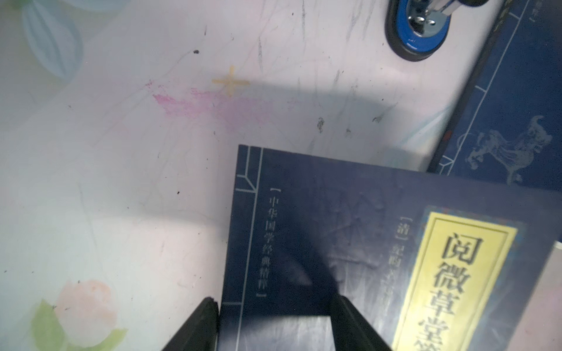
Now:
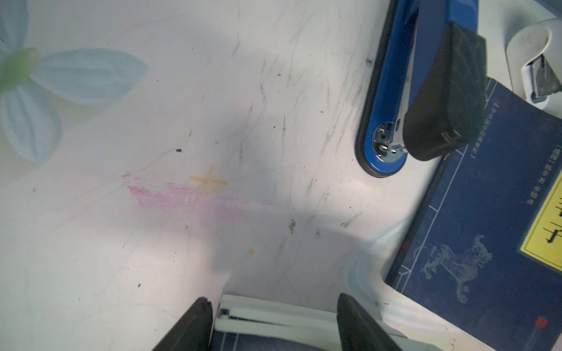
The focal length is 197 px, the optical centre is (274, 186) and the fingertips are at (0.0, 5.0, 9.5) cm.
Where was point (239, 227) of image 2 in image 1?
[266, 129]
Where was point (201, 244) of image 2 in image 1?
[230, 149]
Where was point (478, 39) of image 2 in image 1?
out of view
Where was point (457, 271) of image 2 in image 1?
[507, 158]
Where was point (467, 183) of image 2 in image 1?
[524, 54]
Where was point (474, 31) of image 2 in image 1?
out of view
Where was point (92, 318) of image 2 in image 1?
[142, 224]
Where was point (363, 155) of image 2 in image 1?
[396, 35]
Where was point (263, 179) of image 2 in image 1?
[286, 76]
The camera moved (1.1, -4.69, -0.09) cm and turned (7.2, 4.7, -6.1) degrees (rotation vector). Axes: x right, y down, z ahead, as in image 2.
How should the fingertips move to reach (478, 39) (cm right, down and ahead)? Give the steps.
Match in image 1: out of view, so can't triangulate
Estimated depth ~ 10.6 cm
Right of the camera ~ 10.9 cm
Down from the camera ~ -7.4 cm
From the fingertips = (right, down, depth) - fingertips = (10.9, -7.4, 10.6) - (0.0, 5.0, 9.5) = (10.9, -12.4, 1.1) cm
Between the fingers? no
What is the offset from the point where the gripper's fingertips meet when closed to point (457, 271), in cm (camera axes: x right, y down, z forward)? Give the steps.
Match in image 1: (507, 158)
Lens distortion: small, but non-square pixels can throw off triangulation
Estimated depth ~ 15.8 cm
Right of the camera ~ 14.7 cm
Down from the camera ~ 6.3 cm
From the fingertips = (right, down, depth) - fingertips = (14.7, 6.3, 15.8) - (0.0, 5.0, 9.5) = (14.7, 1.3, 6.3) cm
Between the fingers? no
